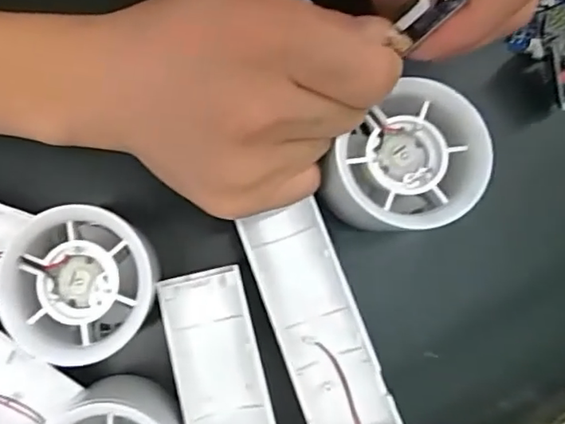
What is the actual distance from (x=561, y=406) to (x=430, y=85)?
153 millimetres

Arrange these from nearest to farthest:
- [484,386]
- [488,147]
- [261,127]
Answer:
[261,127] → [488,147] → [484,386]

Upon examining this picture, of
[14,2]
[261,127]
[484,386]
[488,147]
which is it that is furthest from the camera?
[484,386]

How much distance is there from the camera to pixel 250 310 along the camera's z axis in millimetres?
238

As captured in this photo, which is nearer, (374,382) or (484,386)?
(374,382)

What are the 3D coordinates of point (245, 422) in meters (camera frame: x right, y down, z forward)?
(-0.016, 0.082, 0.241)

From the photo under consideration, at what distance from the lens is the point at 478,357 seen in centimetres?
29.4

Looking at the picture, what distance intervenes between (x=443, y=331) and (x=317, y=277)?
0.284ft

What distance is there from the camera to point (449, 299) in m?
0.307

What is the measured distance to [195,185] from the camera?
0.196m

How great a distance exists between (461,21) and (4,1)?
0.207 m

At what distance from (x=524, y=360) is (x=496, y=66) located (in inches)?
5.39

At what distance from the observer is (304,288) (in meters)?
0.245

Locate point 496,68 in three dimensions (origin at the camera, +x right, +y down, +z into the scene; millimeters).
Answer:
(103, -71, 296)

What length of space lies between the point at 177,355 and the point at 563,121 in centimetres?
22.0

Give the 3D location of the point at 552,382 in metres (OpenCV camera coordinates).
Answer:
(0.113, 0.071, 0.282)

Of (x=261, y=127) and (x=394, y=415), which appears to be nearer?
(x=261, y=127)

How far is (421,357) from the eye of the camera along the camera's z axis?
293 millimetres

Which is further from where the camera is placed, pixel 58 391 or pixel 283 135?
pixel 58 391

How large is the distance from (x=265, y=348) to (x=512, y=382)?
12.1 cm

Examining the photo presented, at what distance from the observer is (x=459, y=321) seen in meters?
0.301

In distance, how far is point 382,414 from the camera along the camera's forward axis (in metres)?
0.246

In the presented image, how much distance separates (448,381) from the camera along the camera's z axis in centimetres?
28.8
